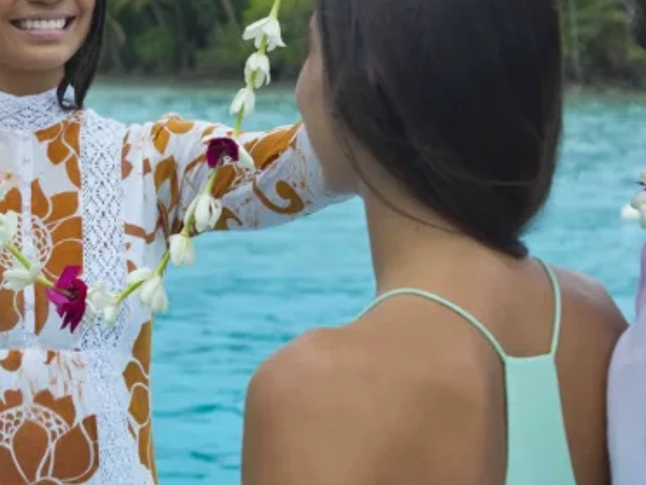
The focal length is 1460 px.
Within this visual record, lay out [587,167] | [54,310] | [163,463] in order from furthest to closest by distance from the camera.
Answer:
[587,167], [163,463], [54,310]

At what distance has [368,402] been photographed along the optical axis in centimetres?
119

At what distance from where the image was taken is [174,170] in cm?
234

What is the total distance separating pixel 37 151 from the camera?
2.20 m

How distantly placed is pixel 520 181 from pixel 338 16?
0.21m

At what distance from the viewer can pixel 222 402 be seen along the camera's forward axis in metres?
8.32

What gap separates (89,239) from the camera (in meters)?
2.19

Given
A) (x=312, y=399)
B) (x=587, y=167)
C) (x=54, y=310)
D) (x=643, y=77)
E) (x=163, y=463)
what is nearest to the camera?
(x=312, y=399)

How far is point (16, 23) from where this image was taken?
217cm

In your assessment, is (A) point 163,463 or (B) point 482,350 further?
(A) point 163,463

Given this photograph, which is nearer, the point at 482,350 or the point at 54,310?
the point at 482,350

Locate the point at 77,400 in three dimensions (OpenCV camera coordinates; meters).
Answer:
(-0.36, 0.23, 2.11)

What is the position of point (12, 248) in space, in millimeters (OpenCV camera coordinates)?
(-428, 9, 1992)

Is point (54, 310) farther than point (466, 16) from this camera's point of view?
Yes

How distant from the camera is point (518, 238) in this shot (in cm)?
136

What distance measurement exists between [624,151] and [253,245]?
33.9 feet

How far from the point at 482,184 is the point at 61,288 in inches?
35.2

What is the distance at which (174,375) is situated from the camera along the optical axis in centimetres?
887

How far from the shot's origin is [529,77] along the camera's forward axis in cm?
128

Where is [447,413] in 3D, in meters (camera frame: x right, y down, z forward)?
(0.10, 0.14, 1.23)

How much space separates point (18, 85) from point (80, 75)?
0.62ft

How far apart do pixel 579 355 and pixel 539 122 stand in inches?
8.5

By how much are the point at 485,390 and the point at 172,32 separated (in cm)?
4973
